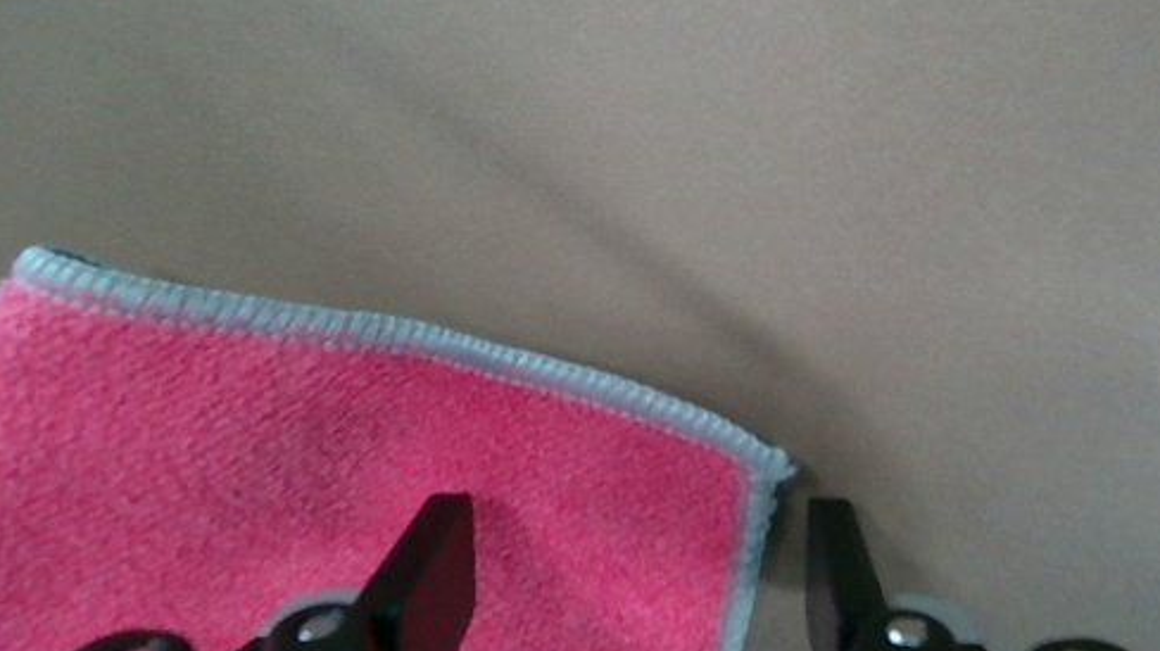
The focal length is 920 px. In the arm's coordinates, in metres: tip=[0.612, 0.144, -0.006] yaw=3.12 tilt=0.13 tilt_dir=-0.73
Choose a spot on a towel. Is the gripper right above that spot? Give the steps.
Towel: pixel (174, 457)
Where the gripper would land: (646, 540)
Error right in the picture ≈ -0.071 m
Error up in the picture ≈ 0.022 m
Picture right, in the arm's axes = (cos(yaw), sin(yaw)) = (cos(3.12), sin(3.12)) = (-1.000, 0.022)
Picture up, in the arm's axes = (-sin(yaw), cos(yaw)) = (-0.022, -1.000)
Move = error right · picture right + error up · picture up = -0.071 · (-1.000, 0.022) + 0.022 · (-0.022, -1.000) = (0.071, -0.024) m
New position = tip + move = (0.612, 0.144) + (0.071, -0.024) = (0.683, 0.120) m
Distance to move = √(0.071² + (-0.024)²) = 0.075 m
Lined up (within 0.02 m)? 0.075 ≥ 0.02, so no
